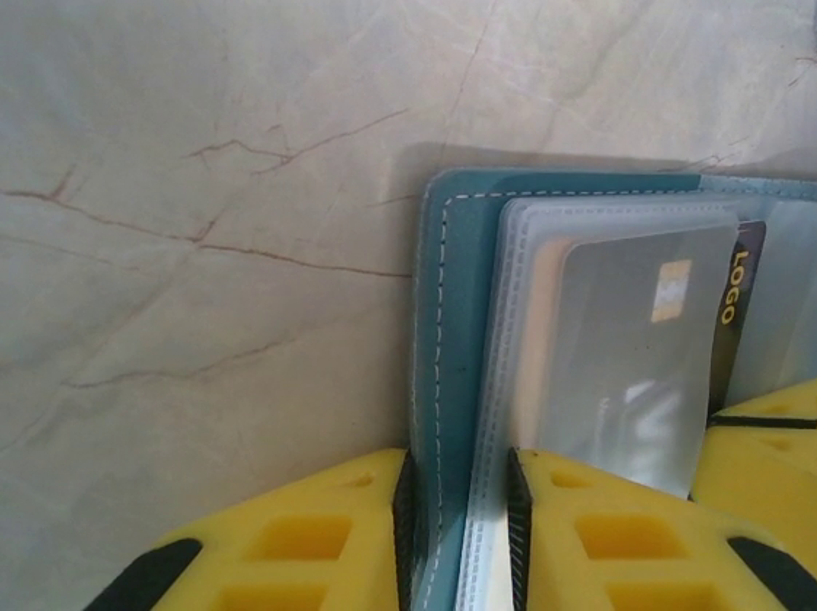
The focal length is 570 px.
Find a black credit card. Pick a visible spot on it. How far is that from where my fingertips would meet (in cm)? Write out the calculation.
Where the fingertips would meet: pixel (462, 479), depth ≈ 9.3 cm
Black credit card: pixel (749, 246), depth ≈ 11.7 cm
Ahead = object depth - fingertip depth = 11.7 - 9.3 = 2.4 cm
Right of the fingertips ≈ 5.9 cm
Down from the fingertips ≈ -3.9 cm
Straight-line distance = sqrt(ahead^2 + right^2 + down^2) = sqrt(2.4^2 + 5.9^2 + (-3.9)^2) = 7.5 cm
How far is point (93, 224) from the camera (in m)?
0.061
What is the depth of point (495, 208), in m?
0.083
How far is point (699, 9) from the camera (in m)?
0.096
